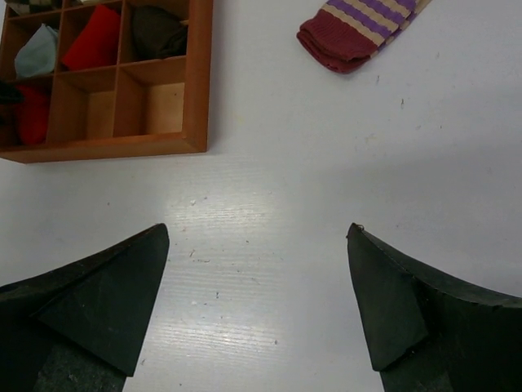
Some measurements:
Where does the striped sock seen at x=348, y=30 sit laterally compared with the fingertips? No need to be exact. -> right by 9 cm
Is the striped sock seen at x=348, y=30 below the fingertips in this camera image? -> no
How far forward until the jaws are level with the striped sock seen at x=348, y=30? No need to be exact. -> 26 cm
